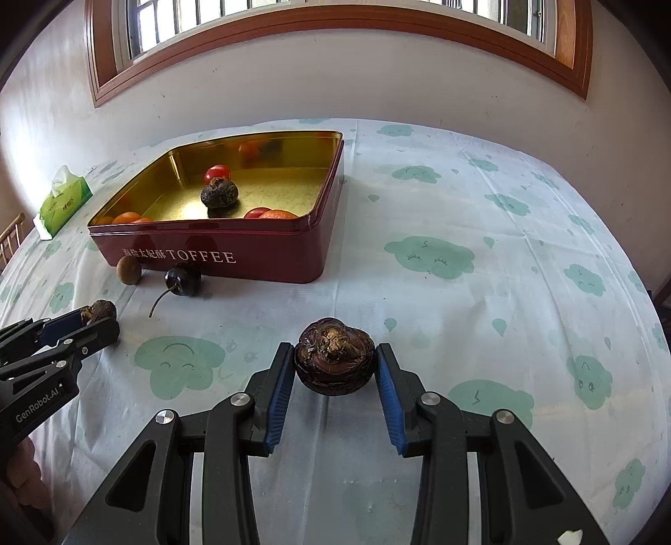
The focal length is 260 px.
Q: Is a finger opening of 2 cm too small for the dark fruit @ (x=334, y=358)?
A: Yes
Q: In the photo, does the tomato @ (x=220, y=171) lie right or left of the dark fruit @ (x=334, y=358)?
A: left
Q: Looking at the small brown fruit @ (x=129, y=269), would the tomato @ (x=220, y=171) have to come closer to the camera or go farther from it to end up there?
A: closer
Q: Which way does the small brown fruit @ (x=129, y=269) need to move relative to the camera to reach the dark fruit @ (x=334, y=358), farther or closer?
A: closer
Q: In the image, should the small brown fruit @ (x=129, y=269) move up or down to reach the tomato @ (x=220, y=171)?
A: up
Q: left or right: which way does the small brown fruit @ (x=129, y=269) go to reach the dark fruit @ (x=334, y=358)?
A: right
